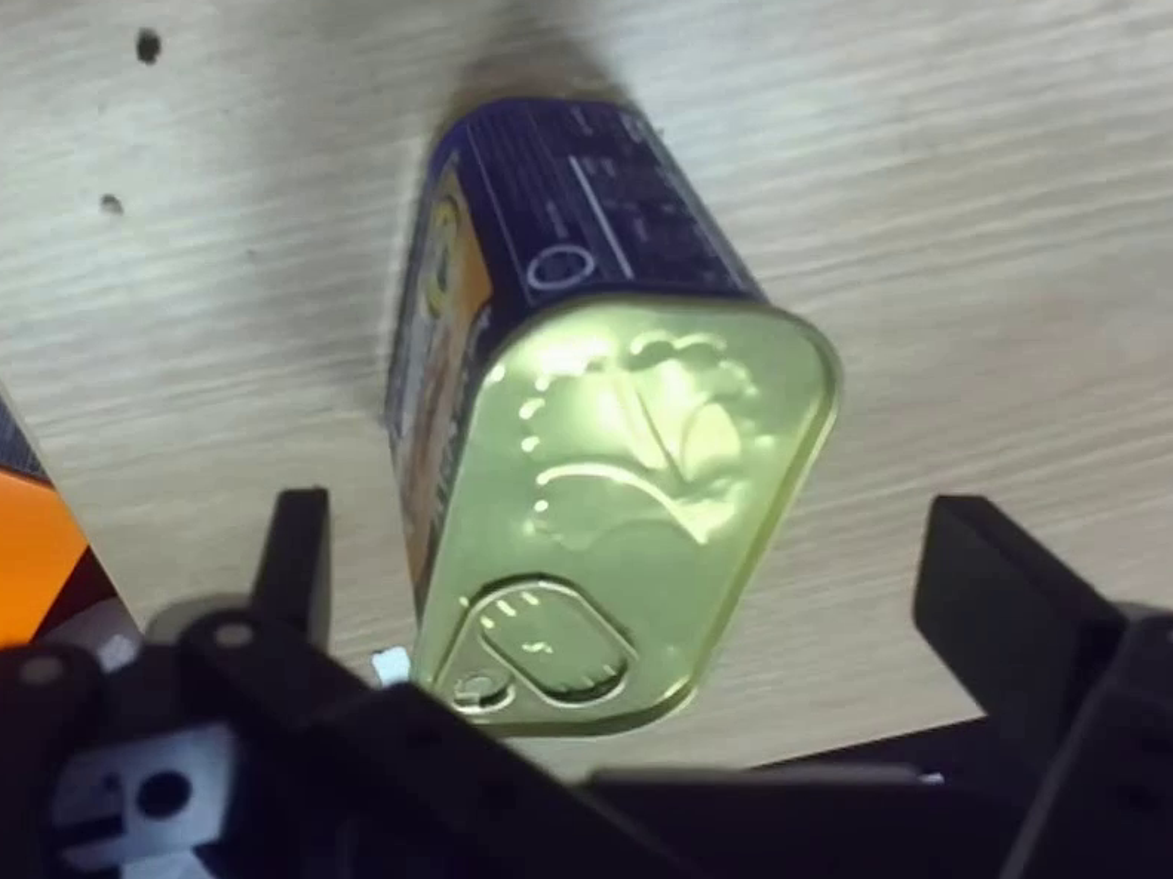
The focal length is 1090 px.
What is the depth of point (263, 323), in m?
0.232
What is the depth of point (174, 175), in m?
0.208
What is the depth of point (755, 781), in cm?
9.6
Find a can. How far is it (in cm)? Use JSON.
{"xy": [636, 454], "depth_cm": 16.1}
